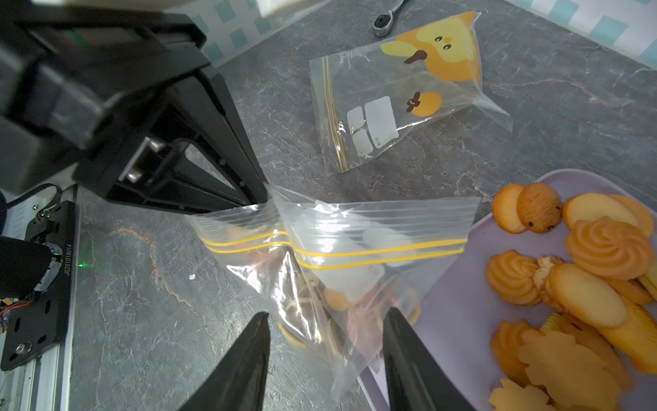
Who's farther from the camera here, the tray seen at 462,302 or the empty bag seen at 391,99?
empty bag
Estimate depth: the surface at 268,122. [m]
0.349
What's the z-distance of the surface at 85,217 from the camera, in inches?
13.6
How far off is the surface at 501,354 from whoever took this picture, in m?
0.173
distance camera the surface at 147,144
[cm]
9.8
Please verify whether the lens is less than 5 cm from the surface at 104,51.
No
